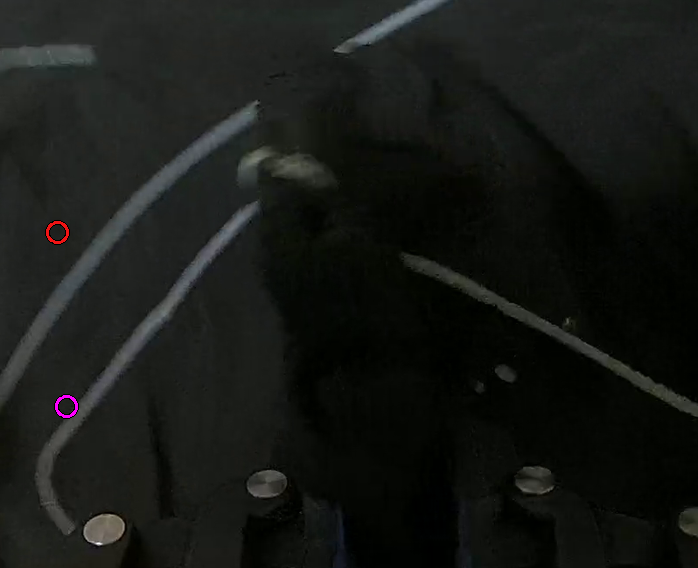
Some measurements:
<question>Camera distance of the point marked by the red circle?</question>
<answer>Around 5.7 inches.</answer>
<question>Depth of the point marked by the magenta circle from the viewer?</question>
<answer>Roughly 5.3 inches from the viewpoint.</answer>
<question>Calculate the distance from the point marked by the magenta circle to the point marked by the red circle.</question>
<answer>About 2.0 inches apart.</answer>
